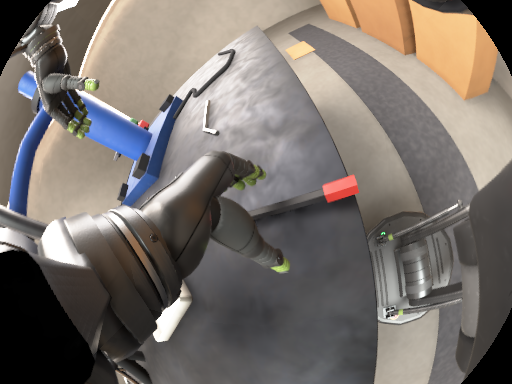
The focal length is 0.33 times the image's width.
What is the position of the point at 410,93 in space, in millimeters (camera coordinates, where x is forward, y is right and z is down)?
(785, 1246, -794)

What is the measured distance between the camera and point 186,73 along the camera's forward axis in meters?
4.228

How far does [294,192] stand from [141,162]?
2.011 feet

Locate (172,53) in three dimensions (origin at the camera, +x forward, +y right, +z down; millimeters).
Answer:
(3470, -2533, -4202)

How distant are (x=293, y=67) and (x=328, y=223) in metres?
2.295

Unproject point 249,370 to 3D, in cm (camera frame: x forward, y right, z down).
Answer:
(16.2, -1.0, 28.5)

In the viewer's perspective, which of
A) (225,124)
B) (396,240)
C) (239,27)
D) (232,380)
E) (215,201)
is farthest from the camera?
(239,27)

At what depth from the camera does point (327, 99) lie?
1.279m

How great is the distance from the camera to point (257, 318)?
7.74 inches

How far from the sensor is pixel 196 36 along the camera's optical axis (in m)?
3.162

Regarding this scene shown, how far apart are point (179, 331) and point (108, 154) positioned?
269.62 inches

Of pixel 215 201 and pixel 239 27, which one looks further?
pixel 239 27

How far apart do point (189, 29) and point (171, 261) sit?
18.679ft

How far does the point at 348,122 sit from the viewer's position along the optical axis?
1.096 m

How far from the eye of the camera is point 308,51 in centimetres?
167.6

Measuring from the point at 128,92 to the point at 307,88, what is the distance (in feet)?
21.000

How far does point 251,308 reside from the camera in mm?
208

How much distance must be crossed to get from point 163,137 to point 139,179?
0.725 feet

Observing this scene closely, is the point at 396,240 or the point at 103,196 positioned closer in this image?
the point at 396,240

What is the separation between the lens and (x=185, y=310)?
27.3 centimetres

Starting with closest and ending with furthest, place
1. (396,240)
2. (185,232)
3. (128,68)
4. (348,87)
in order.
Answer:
1. (185,232)
2. (396,240)
3. (348,87)
4. (128,68)

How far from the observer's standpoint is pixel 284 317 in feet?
0.582

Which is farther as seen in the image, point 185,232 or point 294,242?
point 294,242
